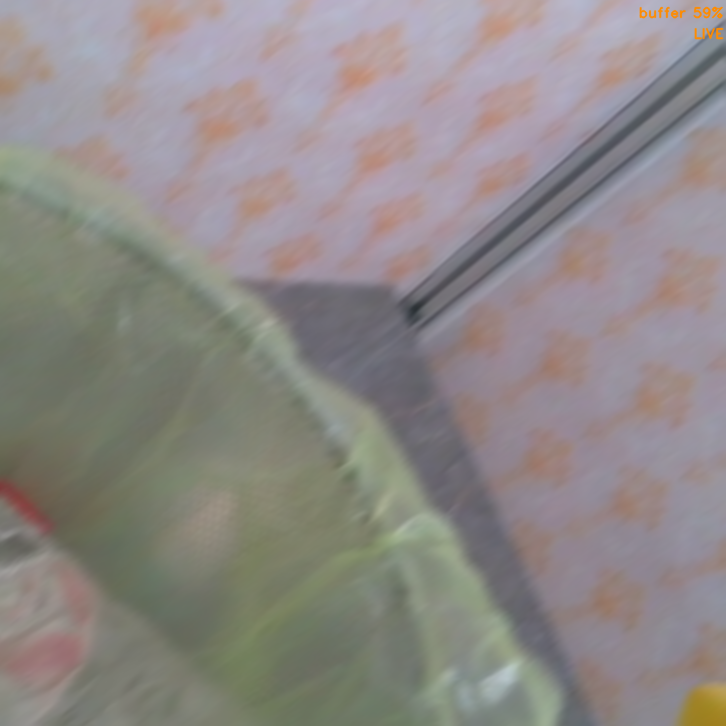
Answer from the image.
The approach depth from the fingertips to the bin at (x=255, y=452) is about 0.14 m.
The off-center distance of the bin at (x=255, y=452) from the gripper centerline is 0.01 m to the left.
